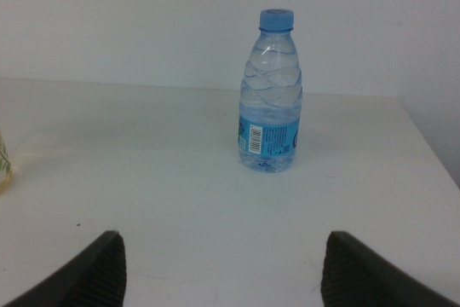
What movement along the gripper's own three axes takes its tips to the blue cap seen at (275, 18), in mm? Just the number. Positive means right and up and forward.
(54, 64, 267)
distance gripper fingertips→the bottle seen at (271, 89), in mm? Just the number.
278
